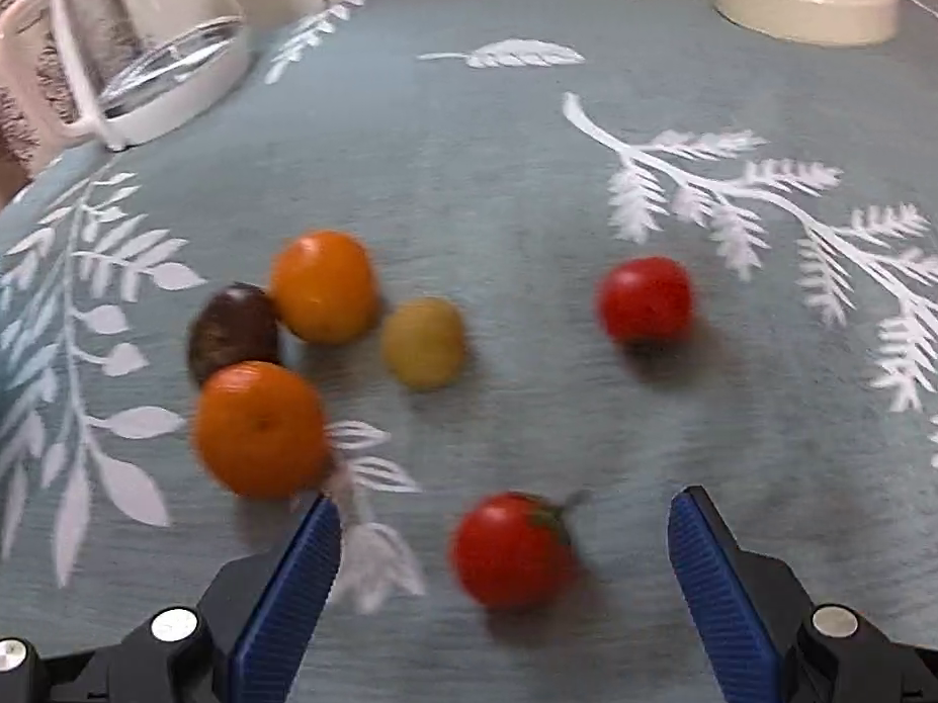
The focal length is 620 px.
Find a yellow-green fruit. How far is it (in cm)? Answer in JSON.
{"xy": [422, 335], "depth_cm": 18.0}
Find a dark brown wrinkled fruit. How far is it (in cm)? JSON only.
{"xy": [237, 326], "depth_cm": 18.9}
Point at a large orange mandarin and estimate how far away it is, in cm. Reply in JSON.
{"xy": [259, 440], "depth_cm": 15.7}
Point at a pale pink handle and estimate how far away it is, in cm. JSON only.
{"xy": [12, 66], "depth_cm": 50.9}
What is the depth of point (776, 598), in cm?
8.0
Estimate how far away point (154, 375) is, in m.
0.22
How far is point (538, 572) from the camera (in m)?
0.13
